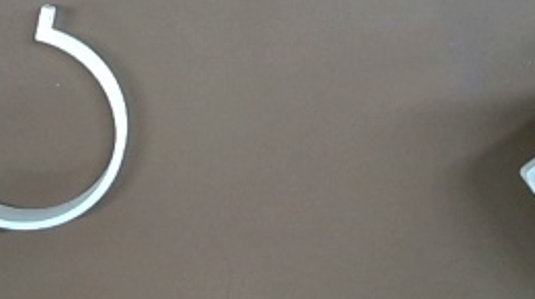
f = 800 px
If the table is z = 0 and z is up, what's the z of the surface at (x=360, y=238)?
0.0 inches.
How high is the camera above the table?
24.0 inches.
